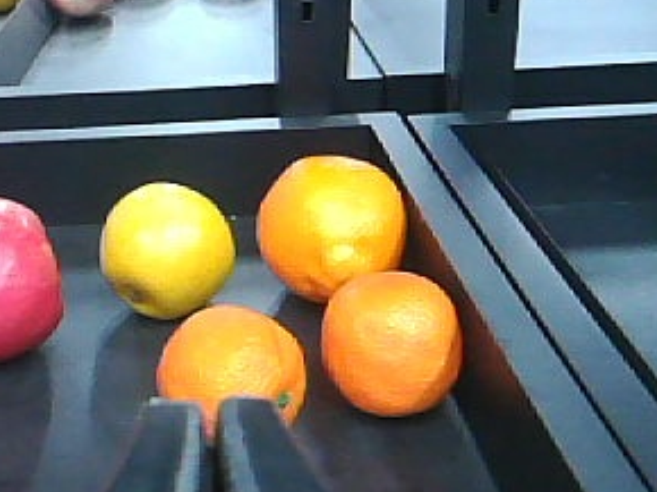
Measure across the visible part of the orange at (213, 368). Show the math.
Actual span ≈ 7.4 cm
Edge pixels: (157, 368), (306, 368)
Span in pixels = 306 − 157 = 149 px
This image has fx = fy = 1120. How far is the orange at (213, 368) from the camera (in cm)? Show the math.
Depth = focal length × actual span / span in pixels = 1120 × 7.4 / 149 = 55.6 cm
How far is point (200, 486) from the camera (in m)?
0.097
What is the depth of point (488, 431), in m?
0.547
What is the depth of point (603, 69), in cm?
90.4
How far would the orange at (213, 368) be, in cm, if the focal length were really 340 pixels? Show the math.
Depth = focal length × actual span / span in pixels = 340 × 7.4 / 149 = 16.9 cm
